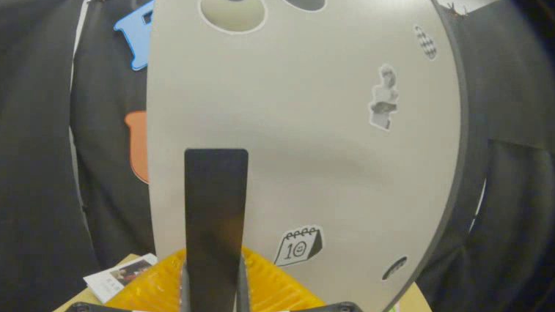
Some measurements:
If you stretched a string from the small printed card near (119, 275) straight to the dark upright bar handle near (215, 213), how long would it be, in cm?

62.8cm

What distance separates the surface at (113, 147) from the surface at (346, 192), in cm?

81.5cm

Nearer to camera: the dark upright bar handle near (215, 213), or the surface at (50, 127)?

the dark upright bar handle near (215, 213)

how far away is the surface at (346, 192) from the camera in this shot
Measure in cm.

20.0cm

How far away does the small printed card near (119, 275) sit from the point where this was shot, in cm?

47.7cm

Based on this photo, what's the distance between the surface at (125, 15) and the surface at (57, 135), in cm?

65.9cm

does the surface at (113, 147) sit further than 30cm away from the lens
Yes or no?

yes

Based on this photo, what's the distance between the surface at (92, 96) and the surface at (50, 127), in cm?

21.8cm

